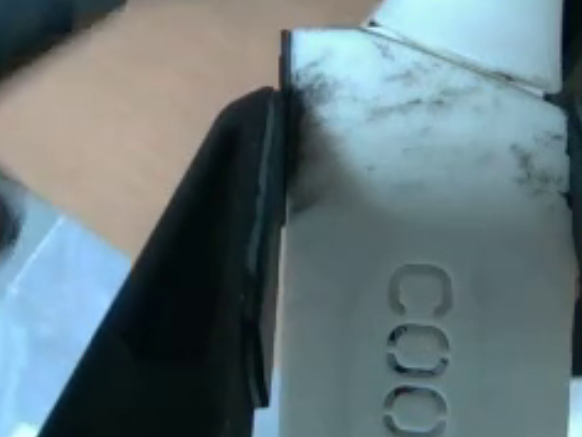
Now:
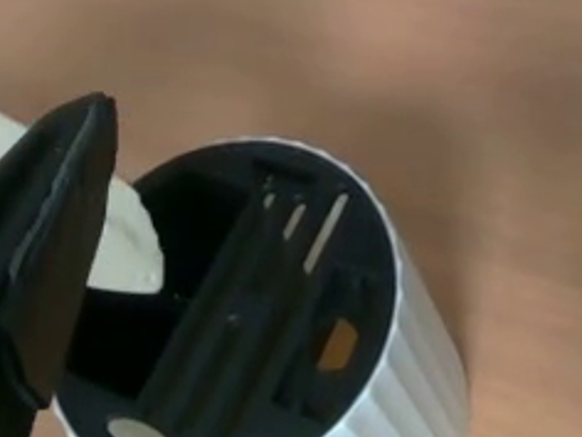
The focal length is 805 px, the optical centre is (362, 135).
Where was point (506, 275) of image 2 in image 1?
out of view
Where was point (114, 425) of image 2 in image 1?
hidden
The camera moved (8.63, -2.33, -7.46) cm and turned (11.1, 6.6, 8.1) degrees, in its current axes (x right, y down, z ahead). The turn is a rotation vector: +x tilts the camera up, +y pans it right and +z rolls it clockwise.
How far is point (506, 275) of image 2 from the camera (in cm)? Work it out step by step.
In image 1: out of view, so can't triangulate
Estimated depth ≈ 49.2 cm
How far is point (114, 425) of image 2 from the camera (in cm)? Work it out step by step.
In image 1: hidden, so can't triangulate
Estimated depth ≈ 30.7 cm
